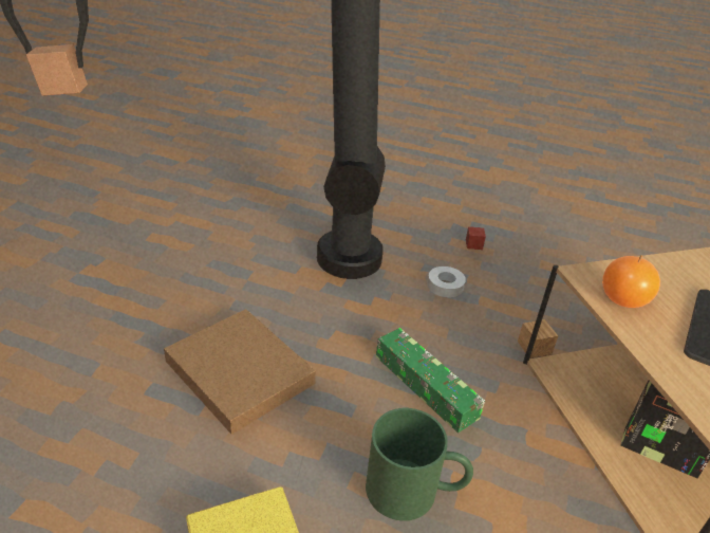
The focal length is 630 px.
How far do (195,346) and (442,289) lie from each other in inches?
16.69

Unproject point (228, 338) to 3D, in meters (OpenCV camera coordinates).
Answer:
(-0.187, 0.107, 0.941)

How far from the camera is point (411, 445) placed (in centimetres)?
79.9

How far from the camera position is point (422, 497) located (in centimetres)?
73.2

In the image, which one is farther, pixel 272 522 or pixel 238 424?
pixel 238 424

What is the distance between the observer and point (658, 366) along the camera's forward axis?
0.726m

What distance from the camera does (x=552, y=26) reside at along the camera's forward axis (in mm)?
2535

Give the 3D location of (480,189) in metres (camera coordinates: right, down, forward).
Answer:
(0.279, -0.171, 1.417)

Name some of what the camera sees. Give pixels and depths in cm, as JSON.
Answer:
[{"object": "cube", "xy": [475, 238], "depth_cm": 121.0}, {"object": "box", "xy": [239, 369], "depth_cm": 89.3}]

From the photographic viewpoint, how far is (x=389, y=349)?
932mm

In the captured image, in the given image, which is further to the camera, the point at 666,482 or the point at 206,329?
the point at 206,329

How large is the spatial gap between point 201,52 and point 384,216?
107.7cm

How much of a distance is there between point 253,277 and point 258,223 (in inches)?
6.83

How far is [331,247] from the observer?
3.725ft

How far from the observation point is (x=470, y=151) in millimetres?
1570

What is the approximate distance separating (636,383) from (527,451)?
0.230 m

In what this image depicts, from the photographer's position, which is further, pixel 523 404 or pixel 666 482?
pixel 523 404

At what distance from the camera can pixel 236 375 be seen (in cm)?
88.3
